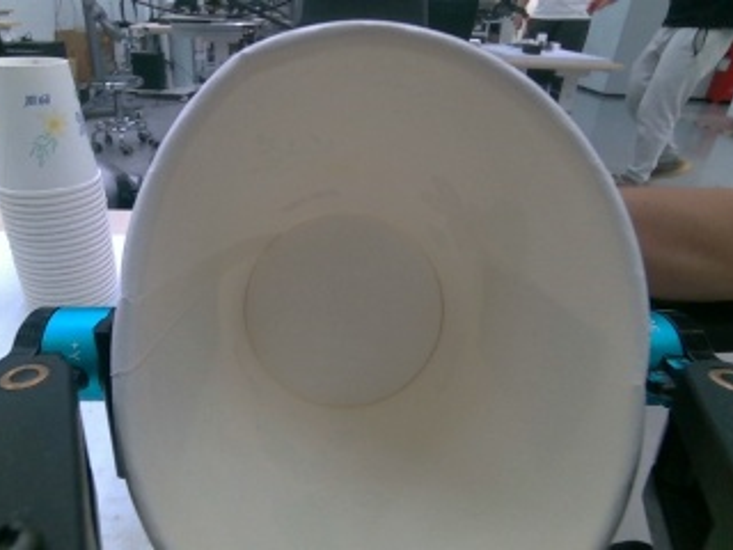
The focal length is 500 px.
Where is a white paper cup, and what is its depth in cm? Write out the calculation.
Pixel: (40, 150)
Edges: (29, 58), (48, 189)
Span in pixels = sqrt((48 - 29)^2 + (189 - 58)^2) = 132 px
True span: about 8.2 cm
Distance from the camera = focal length * true span / span in pixels = 500 * 8.2 / 132 = 31.1 cm
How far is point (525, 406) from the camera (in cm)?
8.8
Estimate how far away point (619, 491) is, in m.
0.074
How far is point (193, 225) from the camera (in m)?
0.084
